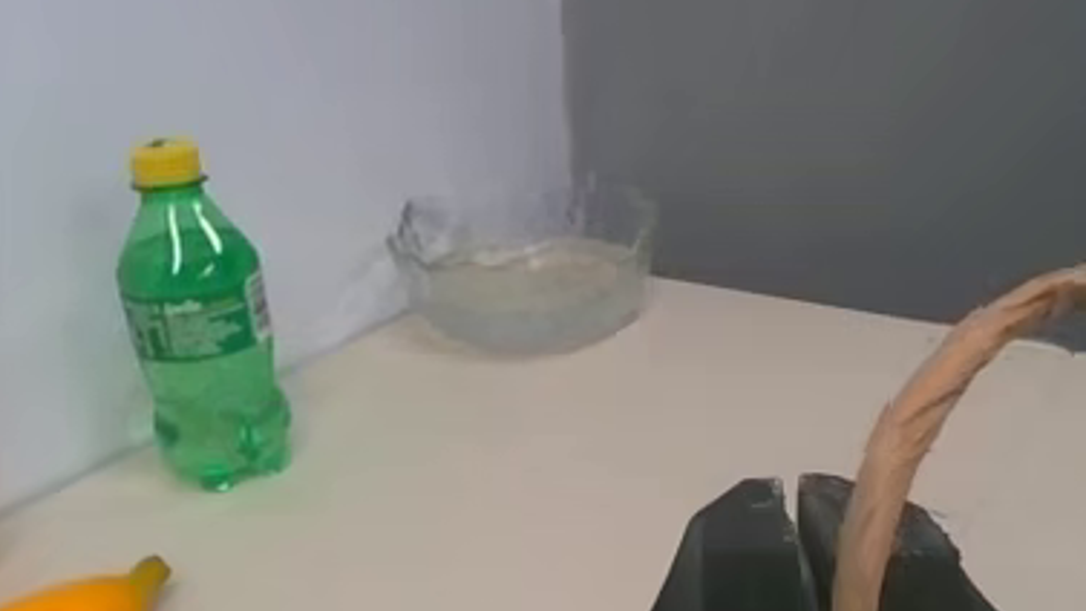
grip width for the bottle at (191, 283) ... 2.3 inches
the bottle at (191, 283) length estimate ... 6.3 inches
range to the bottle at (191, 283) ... 19.5 inches
